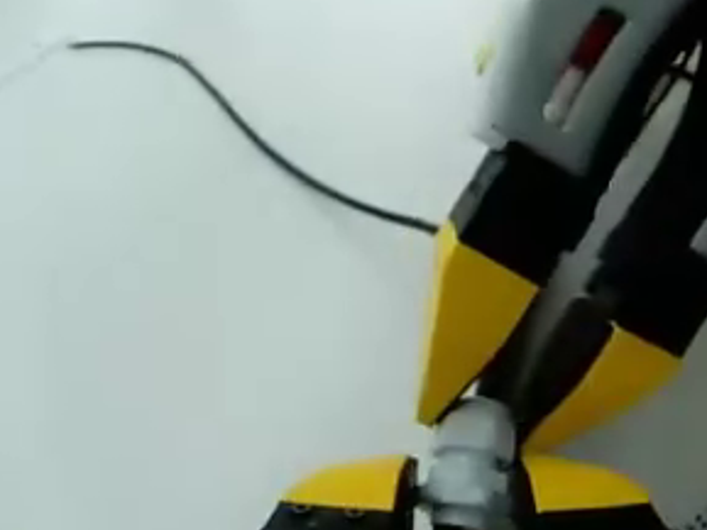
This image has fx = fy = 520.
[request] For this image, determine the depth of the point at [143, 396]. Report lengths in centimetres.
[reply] 24.4 cm.
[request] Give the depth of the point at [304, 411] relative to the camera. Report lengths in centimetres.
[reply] 24.1 cm.
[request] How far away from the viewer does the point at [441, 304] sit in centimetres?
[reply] 10.1 cm.
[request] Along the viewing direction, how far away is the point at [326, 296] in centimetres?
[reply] 28.4 cm.
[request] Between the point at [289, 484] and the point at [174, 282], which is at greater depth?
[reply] The point at [174, 282].
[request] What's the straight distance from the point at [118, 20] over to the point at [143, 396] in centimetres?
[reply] 50.4 cm.
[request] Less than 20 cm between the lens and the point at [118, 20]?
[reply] No.
